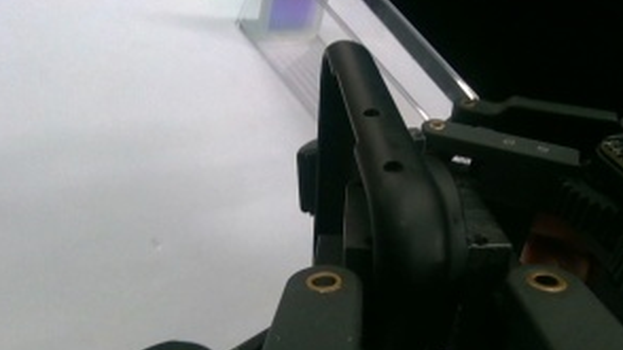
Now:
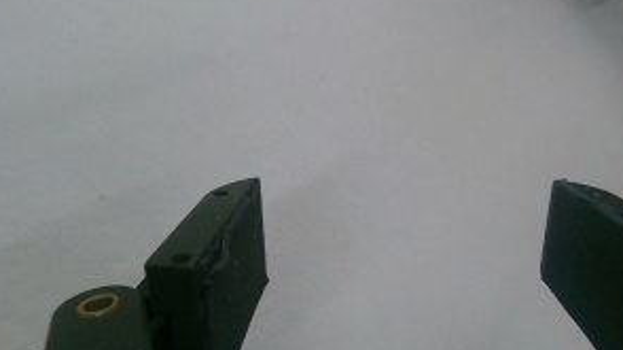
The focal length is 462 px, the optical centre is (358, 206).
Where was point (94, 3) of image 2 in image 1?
out of view
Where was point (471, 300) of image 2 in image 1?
out of view
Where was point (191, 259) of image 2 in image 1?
on the gripper
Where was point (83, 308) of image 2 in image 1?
on the gripper
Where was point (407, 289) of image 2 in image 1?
out of view
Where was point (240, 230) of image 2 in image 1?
on the gripper
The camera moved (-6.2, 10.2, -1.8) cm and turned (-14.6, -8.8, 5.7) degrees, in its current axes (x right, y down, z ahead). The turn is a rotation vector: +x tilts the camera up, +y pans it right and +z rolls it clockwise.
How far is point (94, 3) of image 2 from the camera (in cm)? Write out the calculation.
Match in image 1: out of view, so can't triangulate
Depth by eye ≈ 18.0 cm
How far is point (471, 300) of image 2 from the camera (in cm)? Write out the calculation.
Match in image 1: out of view, so can't triangulate
Depth by eye ≈ 18.5 cm
